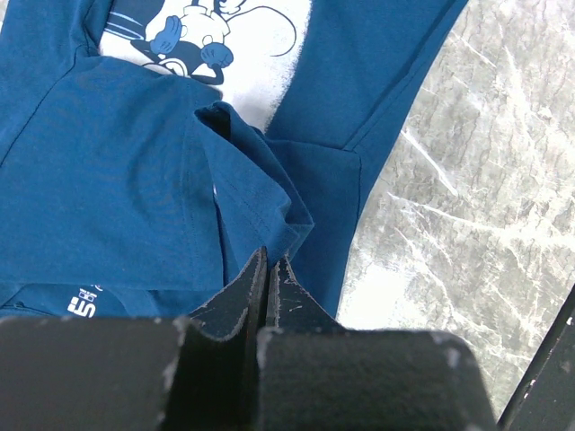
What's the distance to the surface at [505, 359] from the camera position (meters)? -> approximately 0.258 meters
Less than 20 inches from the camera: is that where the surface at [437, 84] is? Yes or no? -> yes
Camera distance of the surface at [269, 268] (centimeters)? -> approximately 12.5 centimeters
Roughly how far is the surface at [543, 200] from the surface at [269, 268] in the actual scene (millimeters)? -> approximately 229 millimeters
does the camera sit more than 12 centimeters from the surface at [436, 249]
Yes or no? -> yes
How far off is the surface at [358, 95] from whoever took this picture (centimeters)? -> approximately 25.3 centimeters
